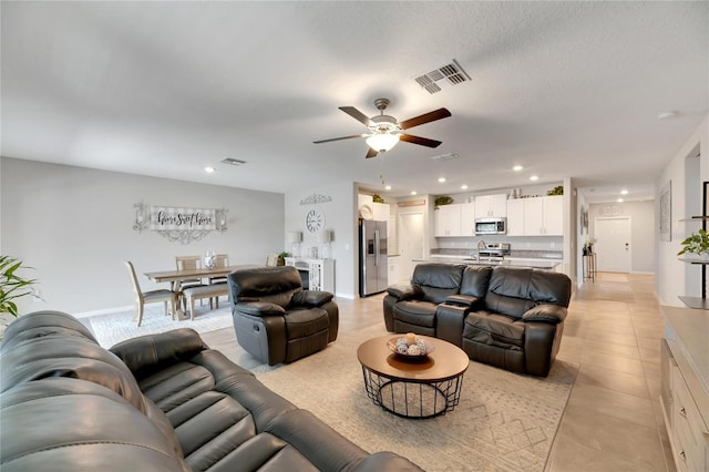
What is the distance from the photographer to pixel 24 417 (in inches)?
26.9

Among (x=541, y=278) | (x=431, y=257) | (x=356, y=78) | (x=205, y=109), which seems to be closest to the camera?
(x=356, y=78)

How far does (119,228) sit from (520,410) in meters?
6.74

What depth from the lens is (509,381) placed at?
281 cm

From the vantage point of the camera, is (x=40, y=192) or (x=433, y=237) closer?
(x=40, y=192)

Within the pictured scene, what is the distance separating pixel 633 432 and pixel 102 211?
753cm

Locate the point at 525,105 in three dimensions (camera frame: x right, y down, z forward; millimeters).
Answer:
(1622, -1233, 2811)

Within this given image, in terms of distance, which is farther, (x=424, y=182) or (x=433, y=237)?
(x=433, y=237)

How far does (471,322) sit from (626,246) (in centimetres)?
1045

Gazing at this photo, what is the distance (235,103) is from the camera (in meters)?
2.76

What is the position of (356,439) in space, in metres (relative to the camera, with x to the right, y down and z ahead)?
(0.01, 1.39, 2.02)

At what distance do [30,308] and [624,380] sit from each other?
8.08 meters

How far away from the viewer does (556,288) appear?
335 cm

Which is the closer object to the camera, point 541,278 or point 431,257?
point 541,278

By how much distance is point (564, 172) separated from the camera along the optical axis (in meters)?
5.61

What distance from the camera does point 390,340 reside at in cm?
260

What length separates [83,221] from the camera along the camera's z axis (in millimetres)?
5184

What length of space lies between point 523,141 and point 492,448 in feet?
11.4

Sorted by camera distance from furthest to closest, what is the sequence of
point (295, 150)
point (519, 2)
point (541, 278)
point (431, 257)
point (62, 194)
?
point (431, 257)
point (62, 194)
point (295, 150)
point (541, 278)
point (519, 2)

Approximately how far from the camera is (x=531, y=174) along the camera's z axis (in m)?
5.85

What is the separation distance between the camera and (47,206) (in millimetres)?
4848

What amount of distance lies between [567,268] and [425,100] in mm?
5591

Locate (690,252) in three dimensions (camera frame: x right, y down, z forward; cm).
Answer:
(249, 12, 220)
